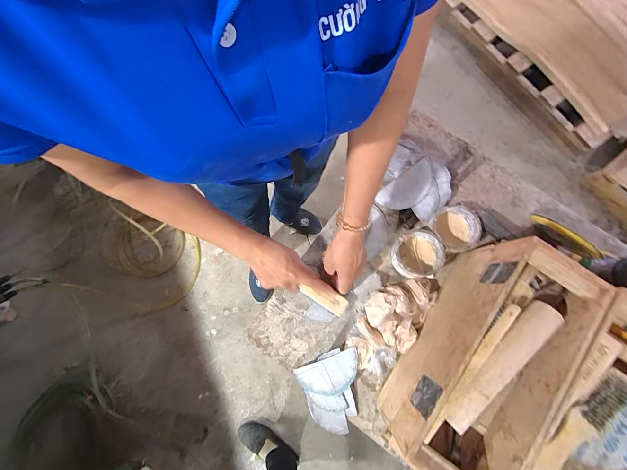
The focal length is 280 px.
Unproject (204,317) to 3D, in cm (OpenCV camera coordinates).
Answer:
(-43.8, 33.2, 112.4)

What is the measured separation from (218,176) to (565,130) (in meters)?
1.514

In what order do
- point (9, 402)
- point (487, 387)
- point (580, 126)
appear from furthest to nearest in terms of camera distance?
point (580, 126)
point (9, 402)
point (487, 387)

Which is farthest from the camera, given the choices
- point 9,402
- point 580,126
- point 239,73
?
point 580,126

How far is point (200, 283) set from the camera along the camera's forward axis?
1.152 m

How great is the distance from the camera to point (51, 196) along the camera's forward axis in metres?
1.238

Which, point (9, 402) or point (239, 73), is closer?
point (239, 73)

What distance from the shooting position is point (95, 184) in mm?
315

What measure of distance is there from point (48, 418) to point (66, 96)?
141.0 centimetres

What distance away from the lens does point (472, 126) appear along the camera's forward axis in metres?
1.363

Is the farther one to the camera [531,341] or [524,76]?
[524,76]

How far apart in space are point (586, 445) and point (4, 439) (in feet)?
5.095

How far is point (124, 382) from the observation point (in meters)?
1.081

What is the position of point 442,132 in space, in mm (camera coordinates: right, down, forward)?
(262, -210, 571)

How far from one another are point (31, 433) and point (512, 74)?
2.350 meters

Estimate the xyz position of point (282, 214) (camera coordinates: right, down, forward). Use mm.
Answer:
(-121, -78, 1095)

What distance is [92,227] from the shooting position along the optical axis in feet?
3.846

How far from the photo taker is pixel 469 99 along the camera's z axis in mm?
1364

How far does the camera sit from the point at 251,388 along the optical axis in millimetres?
1071

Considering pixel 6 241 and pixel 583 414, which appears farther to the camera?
pixel 6 241

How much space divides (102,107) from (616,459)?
0.630 meters

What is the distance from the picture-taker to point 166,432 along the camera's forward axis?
1031mm

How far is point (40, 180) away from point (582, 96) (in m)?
2.301
